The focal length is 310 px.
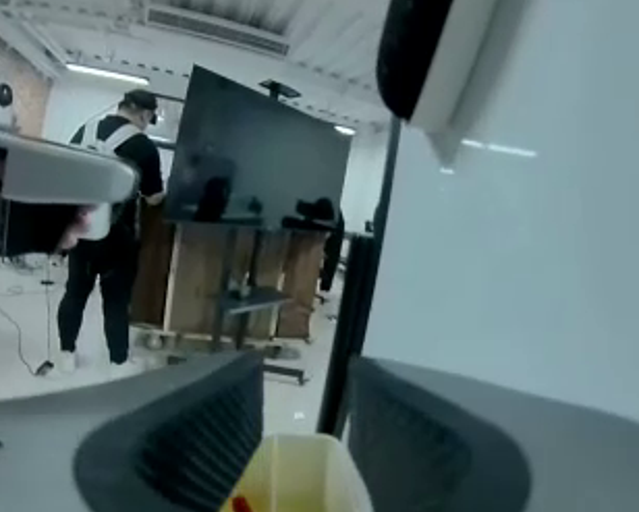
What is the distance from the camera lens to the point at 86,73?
3.400m

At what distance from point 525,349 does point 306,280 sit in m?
2.210

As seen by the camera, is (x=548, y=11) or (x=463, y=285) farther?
(x=463, y=285)

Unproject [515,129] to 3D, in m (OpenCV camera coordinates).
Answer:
(0.067, -0.040, 0.090)

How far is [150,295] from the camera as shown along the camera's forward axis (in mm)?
2042

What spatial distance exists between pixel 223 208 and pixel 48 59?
4.362 m

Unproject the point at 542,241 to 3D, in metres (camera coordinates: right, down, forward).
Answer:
(0.063, -0.002, 0.079)

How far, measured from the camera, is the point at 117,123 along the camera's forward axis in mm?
1351

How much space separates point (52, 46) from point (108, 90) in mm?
1024

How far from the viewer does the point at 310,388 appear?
2.058 meters

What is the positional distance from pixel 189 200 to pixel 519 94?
1.436m

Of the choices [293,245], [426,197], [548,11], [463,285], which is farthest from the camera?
[293,245]

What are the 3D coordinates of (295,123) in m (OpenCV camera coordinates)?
(-0.136, -0.762, 1.691)

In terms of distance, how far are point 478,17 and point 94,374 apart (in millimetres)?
2236

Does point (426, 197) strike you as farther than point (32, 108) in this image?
No

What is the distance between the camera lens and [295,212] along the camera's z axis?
74.89 inches

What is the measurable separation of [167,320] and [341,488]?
2.196 meters

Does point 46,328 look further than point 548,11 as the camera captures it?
Yes

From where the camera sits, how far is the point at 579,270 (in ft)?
0.221

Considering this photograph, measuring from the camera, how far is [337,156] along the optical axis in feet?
6.684

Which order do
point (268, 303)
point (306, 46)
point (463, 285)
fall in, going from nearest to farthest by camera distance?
point (463, 285)
point (268, 303)
point (306, 46)

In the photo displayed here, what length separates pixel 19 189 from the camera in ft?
0.412

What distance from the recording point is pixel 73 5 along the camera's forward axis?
7.084ft
